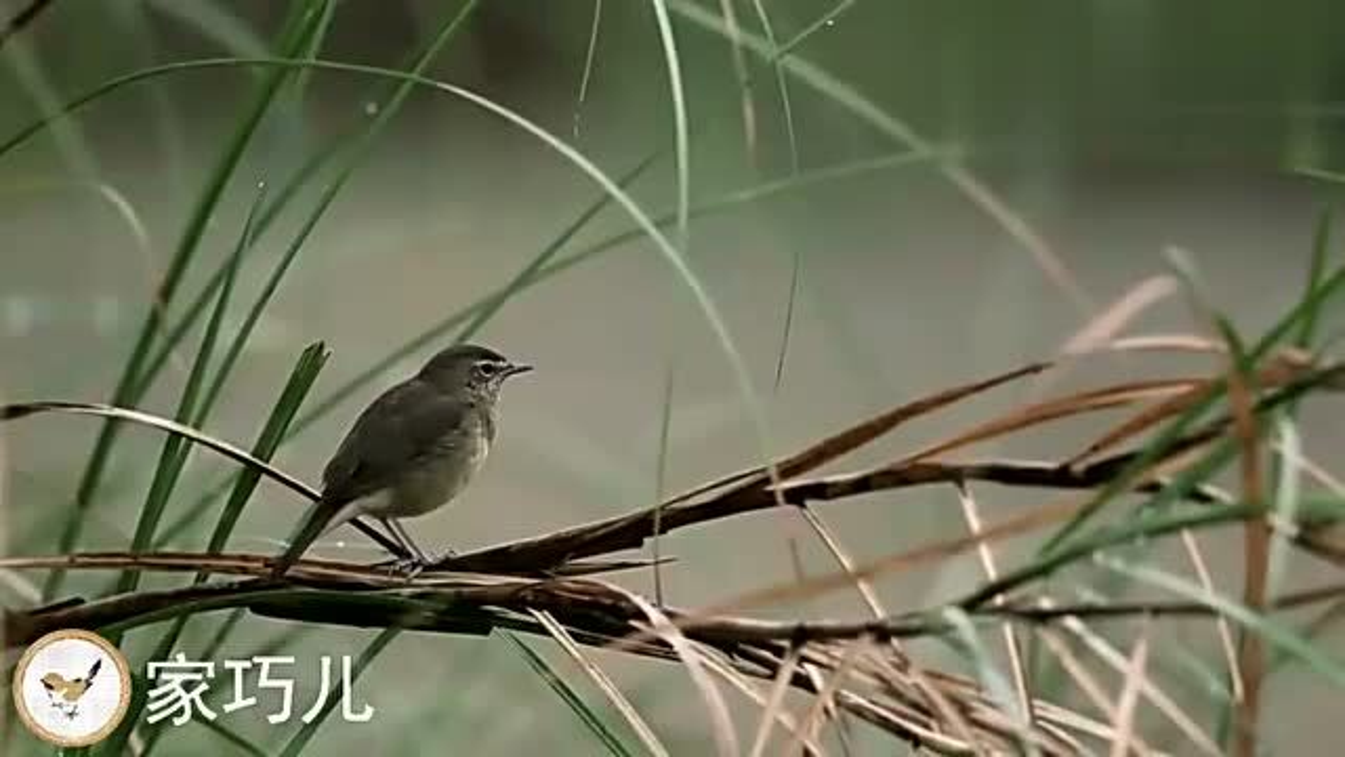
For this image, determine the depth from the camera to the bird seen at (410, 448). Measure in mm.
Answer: Around 1421 millimeters.
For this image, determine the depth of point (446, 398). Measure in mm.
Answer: Around 1463 millimeters.
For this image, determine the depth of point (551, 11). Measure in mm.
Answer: Around 1829 millimeters.
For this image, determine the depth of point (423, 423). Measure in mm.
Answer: Around 1446 millimeters.
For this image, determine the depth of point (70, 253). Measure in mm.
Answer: Around 1952 millimeters.
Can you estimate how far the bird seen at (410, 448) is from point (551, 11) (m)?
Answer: Roughly 0.469 meters in a straight line.
